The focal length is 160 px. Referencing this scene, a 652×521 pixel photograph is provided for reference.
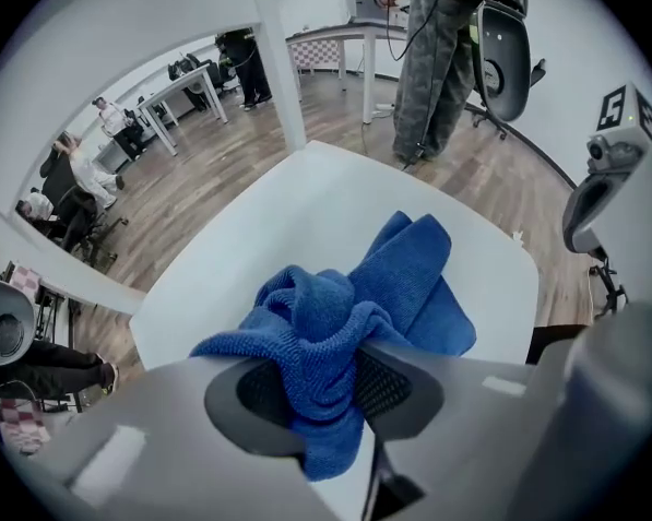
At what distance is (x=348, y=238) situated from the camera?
0.167 meters

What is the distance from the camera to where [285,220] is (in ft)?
0.593

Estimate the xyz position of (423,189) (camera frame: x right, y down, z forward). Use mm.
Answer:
(126, -91, 186)

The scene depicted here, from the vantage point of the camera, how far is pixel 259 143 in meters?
1.115

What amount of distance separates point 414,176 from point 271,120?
4.992 ft

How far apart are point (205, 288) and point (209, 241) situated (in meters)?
0.060

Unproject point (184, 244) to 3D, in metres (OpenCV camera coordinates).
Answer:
(-0.792, -0.087, 0.749)

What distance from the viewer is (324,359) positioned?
7.5 centimetres

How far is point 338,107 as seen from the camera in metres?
1.332

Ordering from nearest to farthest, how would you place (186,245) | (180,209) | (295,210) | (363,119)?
1. (295,210)
2. (186,245)
3. (180,209)
4. (363,119)

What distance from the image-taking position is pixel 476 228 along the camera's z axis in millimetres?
159

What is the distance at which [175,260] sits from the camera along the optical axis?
0.170 metres

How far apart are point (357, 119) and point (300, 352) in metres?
1.705

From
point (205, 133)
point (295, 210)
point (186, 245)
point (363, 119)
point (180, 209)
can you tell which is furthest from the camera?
point (205, 133)

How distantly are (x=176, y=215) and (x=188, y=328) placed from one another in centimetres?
119.2

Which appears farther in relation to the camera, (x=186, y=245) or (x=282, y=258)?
(x=186, y=245)

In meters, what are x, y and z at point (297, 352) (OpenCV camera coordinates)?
(-0.013, 0.044, 0.072)

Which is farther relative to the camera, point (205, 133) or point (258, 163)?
point (205, 133)

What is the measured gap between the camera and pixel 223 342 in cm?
6.4

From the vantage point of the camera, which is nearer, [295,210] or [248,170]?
[295,210]

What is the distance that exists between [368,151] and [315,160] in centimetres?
94.8

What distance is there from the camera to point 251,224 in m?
0.182

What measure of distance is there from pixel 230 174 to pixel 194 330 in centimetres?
118.5
